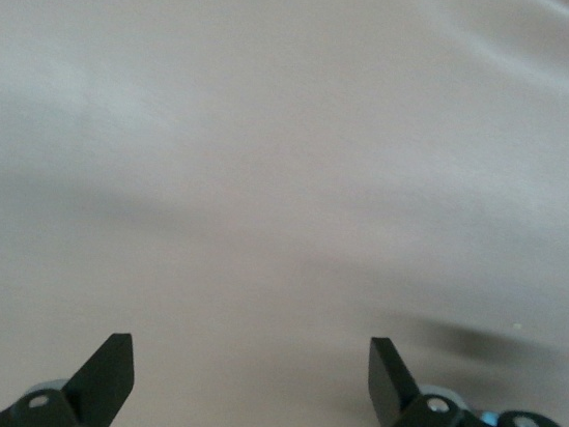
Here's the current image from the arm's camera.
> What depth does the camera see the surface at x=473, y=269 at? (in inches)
Measured from the camera, the surface at x=473, y=269 is 16 in away.
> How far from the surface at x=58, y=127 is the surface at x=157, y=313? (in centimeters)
Measured in 3D, the distance from the surface at x=157, y=313 to the surface at x=58, y=127 is 21 cm.
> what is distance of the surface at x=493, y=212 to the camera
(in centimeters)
The surface at x=493, y=212 appears at a camera distance of 40 cm.
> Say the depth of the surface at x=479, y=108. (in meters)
The surface at x=479, y=108 is at a depth of 0.39 m.
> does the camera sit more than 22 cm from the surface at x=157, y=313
Yes
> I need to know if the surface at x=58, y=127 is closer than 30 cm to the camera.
No
